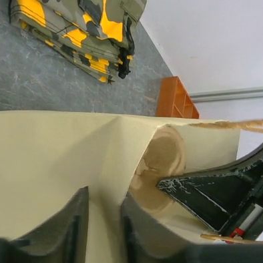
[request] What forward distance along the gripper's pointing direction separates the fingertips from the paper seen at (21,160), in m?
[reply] 0.036
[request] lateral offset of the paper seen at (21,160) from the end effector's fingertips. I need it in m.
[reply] 0.056 to the left
